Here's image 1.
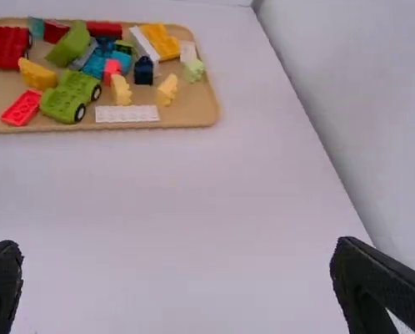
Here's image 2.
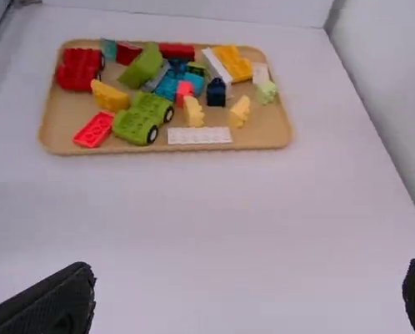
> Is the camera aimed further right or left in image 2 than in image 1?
left
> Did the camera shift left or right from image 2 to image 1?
right
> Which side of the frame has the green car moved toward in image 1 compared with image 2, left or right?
left
